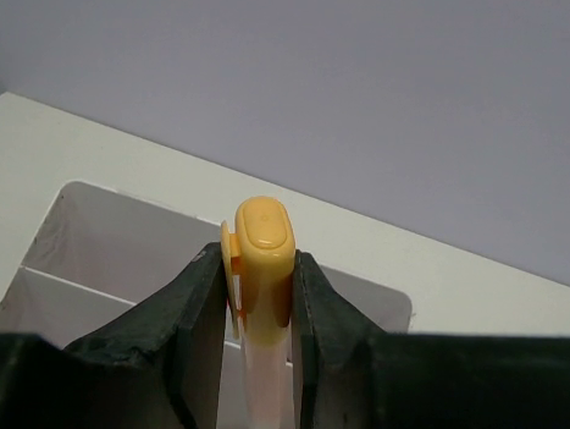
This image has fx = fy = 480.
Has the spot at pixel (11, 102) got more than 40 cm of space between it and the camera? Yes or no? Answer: yes
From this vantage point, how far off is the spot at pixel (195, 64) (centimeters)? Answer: Depth: 43.1 cm.
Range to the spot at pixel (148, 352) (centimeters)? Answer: The depth is 7.0 cm.
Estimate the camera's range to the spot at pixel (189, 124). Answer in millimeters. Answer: Estimated at 475 mm.
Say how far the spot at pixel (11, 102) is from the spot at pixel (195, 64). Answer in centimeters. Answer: The distance is about 22.2 cm.
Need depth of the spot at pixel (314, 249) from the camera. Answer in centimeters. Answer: Depth: 43.9 cm.
